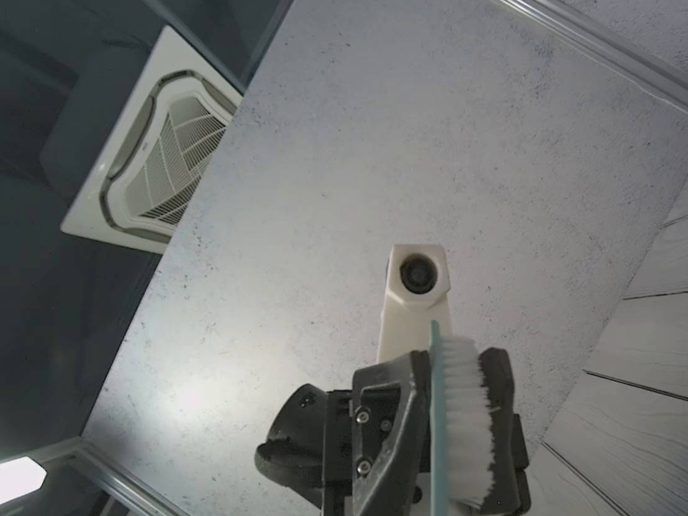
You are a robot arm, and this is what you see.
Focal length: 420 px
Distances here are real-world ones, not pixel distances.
The Euclidean distance from the point at <366, 53> to the point at <408, 272> measures 23.9 inches.
The Euclidean distance from the point at <649, 378> to the point at <587, 434> measures 5.3 inches.
The Euclidean distance from the point at <602, 48> to the point at <391, 348> measures 25.0 inches.
Measured from the camera, the farther of the point at <649, 378> and the point at <408, 272> is the point at <649, 378>.
As far as I can tell, the point at <587, 434> is 24.1 inches from the camera.
Comparing how far the point at <366, 53> and the point at <391, 348> are from the camera, the nearer is the point at <391, 348>.
Measured from the camera, the point at <414, 221> is 27.8 inches away.
